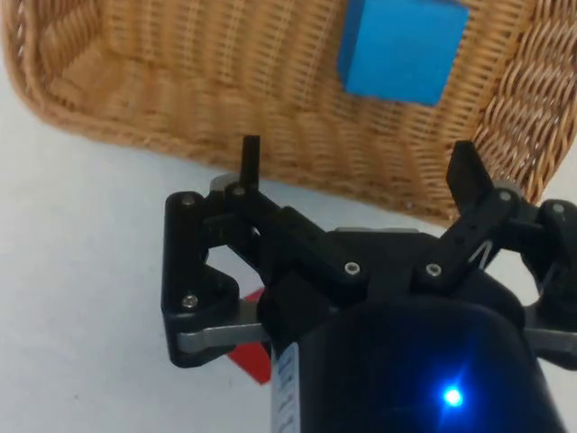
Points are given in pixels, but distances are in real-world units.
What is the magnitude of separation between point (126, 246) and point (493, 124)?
0.882ft

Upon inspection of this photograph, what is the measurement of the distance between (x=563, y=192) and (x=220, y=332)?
1.107 feet

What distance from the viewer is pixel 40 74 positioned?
27.1 cm

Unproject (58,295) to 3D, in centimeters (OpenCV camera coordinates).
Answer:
(-18.2, 5.4, 43.2)

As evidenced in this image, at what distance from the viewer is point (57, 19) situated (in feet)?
0.894

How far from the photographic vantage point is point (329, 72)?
0.327 m

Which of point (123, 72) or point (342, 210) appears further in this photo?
point (342, 210)

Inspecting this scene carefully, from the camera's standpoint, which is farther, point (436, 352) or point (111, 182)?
point (111, 182)

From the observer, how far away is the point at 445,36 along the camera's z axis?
26.1 centimetres

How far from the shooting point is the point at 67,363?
475 mm

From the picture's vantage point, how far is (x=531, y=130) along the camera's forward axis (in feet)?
1.066

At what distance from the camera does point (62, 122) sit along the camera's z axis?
0.925 feet

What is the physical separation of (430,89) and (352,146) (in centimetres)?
7.0

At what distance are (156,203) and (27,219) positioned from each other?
9.2cm

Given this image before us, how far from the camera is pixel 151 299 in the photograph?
1.442ft

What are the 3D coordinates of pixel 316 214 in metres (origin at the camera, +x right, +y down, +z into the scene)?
(0.019, -0.009, 0.401)

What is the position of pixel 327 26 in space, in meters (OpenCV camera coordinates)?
(0.021, -0.113, 0.312)

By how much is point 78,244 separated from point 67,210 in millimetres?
30

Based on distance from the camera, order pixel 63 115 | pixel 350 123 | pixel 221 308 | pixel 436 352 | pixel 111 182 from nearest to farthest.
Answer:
pixel 436 352, pixel 221 308, pixel 63 115, pixel 350 123, pixel 111 182

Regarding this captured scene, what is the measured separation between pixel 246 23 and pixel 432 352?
0.819 feet

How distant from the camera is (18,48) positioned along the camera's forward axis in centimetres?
26.0

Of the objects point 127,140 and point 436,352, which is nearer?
point 436,352

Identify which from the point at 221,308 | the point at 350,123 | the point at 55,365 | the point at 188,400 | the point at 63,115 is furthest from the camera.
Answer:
the point at 188,400
